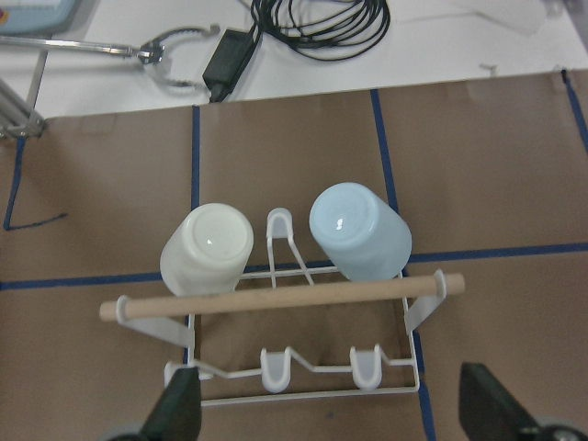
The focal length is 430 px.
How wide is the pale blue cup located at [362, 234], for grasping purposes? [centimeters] around 6.6 centimeters
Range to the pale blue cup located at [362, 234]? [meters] around 0.342 meters
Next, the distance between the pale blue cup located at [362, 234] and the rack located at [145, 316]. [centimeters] around 17.3 centimeters
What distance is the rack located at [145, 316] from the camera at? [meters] around 0.298 meters
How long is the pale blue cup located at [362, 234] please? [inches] around 3.8 inches
